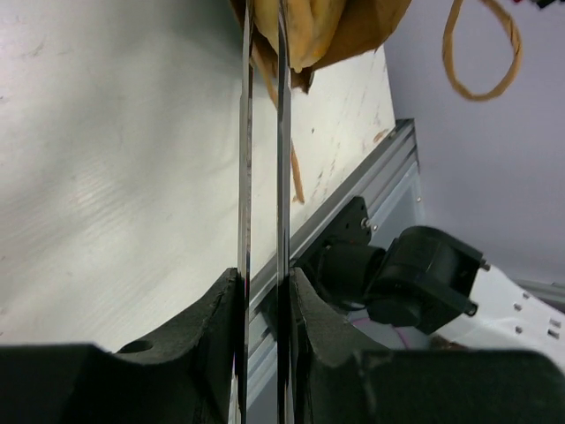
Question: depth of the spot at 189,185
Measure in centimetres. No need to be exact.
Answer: 25

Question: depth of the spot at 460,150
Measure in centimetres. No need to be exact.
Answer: 54

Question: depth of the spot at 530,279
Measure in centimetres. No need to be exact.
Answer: 59

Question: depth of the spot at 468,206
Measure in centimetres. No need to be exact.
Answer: 58

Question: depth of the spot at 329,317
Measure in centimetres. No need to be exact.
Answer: 9

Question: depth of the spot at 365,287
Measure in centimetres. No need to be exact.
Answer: 32

